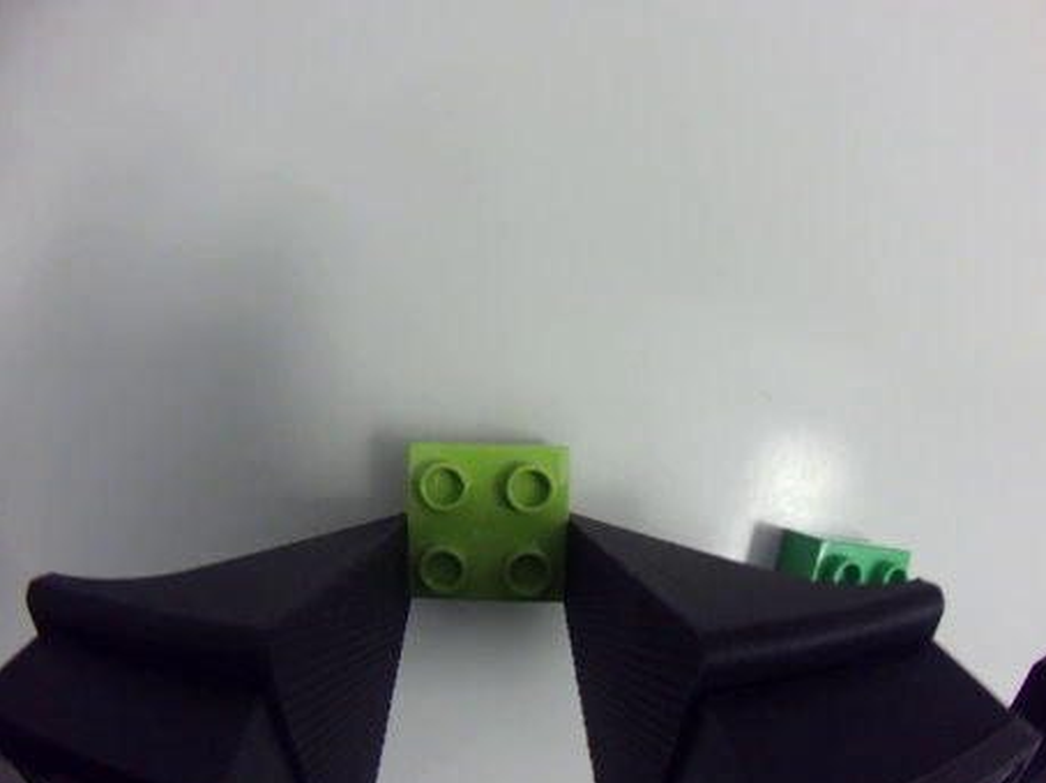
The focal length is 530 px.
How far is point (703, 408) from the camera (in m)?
0.12
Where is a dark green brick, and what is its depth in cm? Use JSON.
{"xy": [844, 556], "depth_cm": 9.1}
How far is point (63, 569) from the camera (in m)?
0.12
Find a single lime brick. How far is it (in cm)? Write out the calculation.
Location: (489, 512)
Endpoints: (406, 521), (567, 521)
Apparent size = 567 - 406 = 161 px
Real size ≈ 3.2 cm
Distance = focal length × real size / apparent size = 530 × 3.2 / 161 = 10.5 cm
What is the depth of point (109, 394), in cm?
12.8
